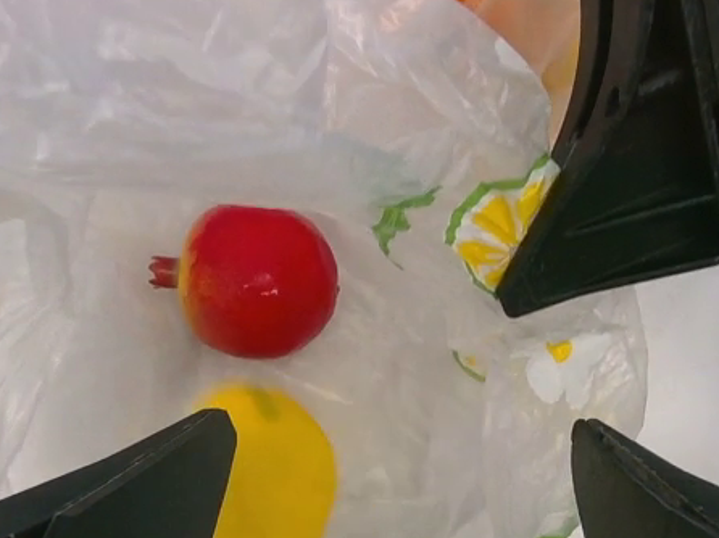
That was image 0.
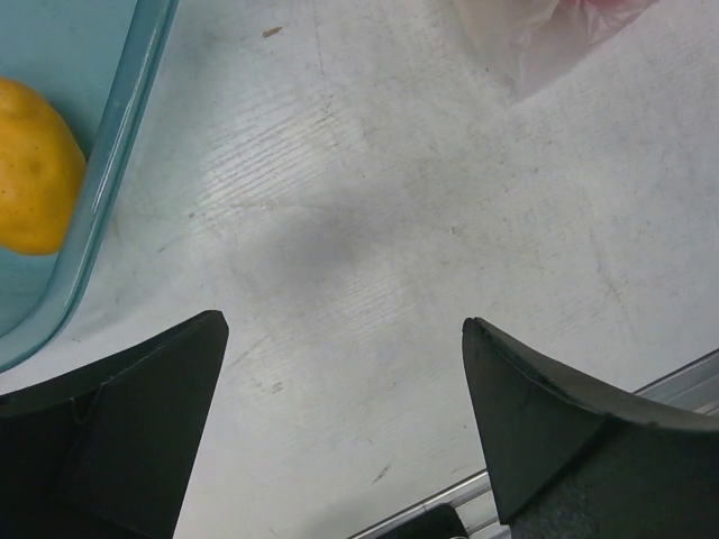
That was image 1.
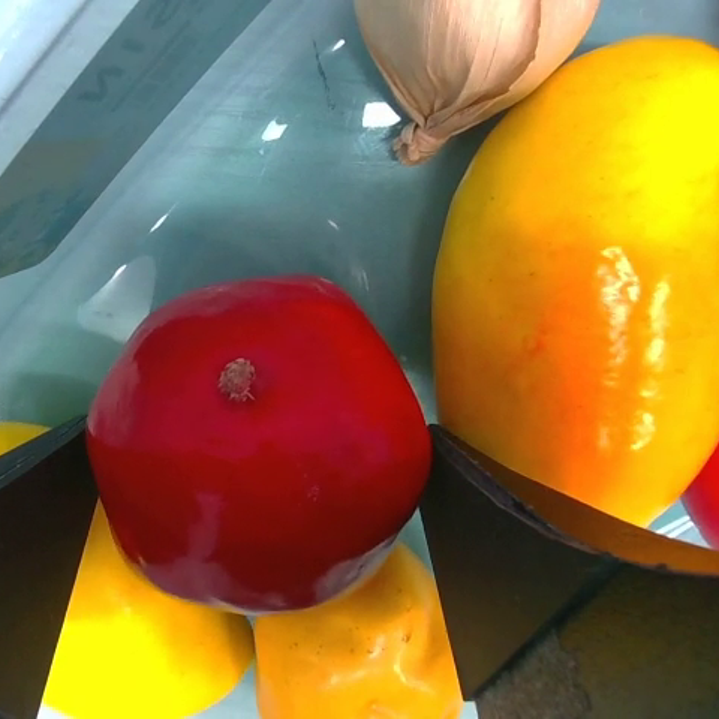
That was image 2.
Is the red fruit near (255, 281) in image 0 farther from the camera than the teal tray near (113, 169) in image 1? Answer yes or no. yes
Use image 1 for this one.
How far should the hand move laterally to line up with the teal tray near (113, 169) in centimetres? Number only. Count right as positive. -10.8
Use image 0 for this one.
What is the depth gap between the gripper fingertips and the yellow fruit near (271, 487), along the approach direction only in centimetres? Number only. 7.0
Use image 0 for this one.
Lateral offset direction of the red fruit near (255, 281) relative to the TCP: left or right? left
